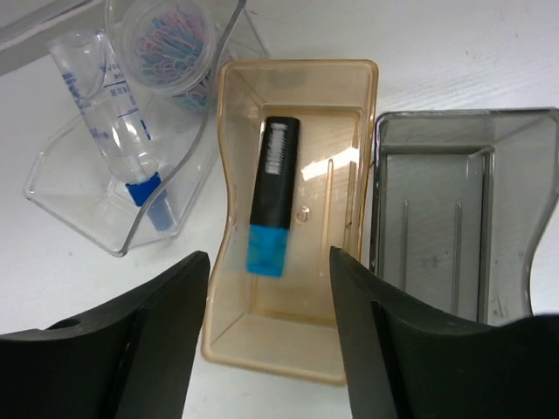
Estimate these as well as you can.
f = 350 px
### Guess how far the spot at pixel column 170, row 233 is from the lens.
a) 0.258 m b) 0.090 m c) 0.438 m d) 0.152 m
a

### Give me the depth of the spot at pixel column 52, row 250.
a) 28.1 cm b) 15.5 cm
a

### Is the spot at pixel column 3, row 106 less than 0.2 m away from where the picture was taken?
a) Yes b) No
b

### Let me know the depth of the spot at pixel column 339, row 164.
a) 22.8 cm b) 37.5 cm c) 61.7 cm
a

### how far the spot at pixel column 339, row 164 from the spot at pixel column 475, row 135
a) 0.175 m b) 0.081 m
b

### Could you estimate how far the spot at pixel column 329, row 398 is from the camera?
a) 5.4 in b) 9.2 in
b

